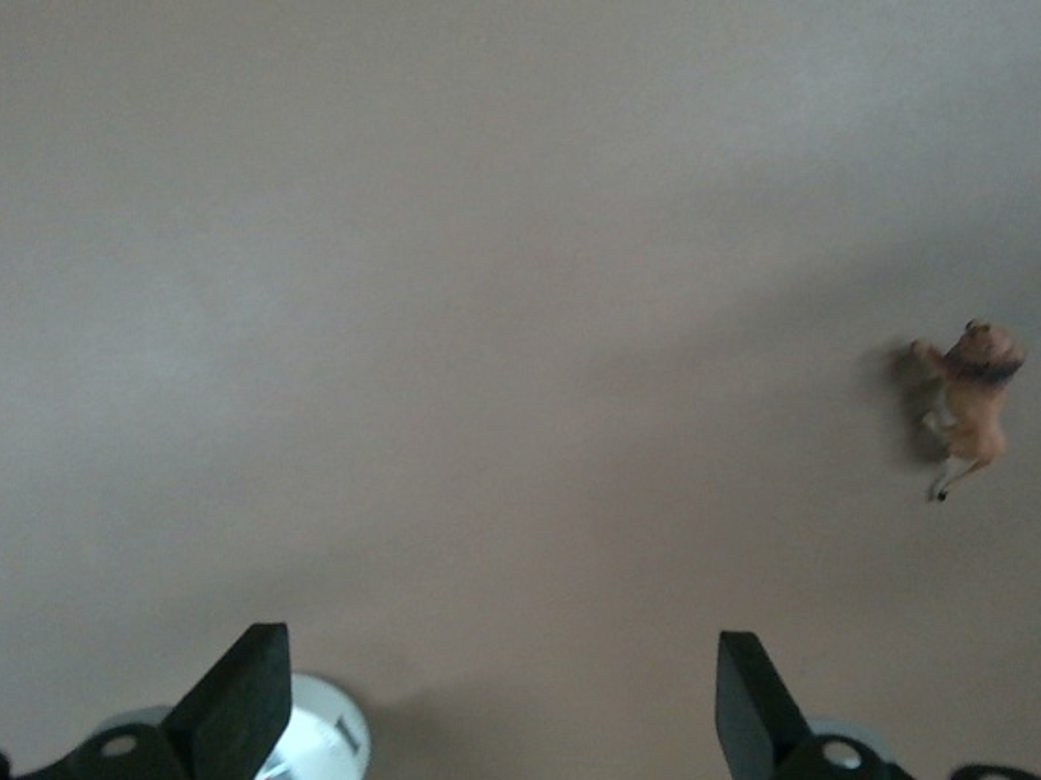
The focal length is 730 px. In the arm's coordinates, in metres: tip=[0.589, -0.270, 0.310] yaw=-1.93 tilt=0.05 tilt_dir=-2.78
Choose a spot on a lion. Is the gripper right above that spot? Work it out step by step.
Lion: pixel (965, 400)
Spot straight below the gripper: (517, 432)
Error right in the image: about 0.274 m
Error up in the image: about 0.021 m
Image right, in the arm's axes = (cos(yaw), sin(yaw)) = (cos(-1.93), sin(-1.93)) = (-0.352, -0.936)
Image up, in the arm's axes = (-sin(yaw), cos(yaw)) = (0.936, -0.352)
Move = error right * image right + error up * image up = 0.274 * (-0.352, -0.936) + 0.021 * (0.936, -0.352) = (-0.077, -0.264) m
New position = tip + move = (0.589, -0.270) + (-0.077, -0.264) = (0.512, -0.534) m
Length of the move = sqrt((-0.077)^2 + (-0.264)^2) = 0.275 m
Lined up (within 0.02 m)? 0.275 >= 0.02, so no
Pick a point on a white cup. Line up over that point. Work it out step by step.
White cup: pixel (310, 777)
Spot straight below the gripper: (517, 432)
Error right in the image: about -0.144 m
Error up in the image: about -0.228 m
Image right, in the arm's axes = (cos(yaw), sin(yaw)) = (cos(-1.93), sin(-1.93)) = (-0.352, -0.936)
Image up, in the arm's axes = (-sin(yaw), cos(yaw)) = (0.936, -0.352)
Move = error right * image right + error up * image up = -0.144 * (-0.352, -0.936) + (-0.228) * (0.936, -0.352) = (-0.163, 0.215) m
New position = tip + move = (0.589, -0.270) + (-0.163, 0.215) = (0.426, -0.055) m
Length of the move = sqrt((-0.163)^2 + 0.215^2) = 0.270 m
Lined up to begin with (within 0.02 m)? 0.270 >= 0.02, so no
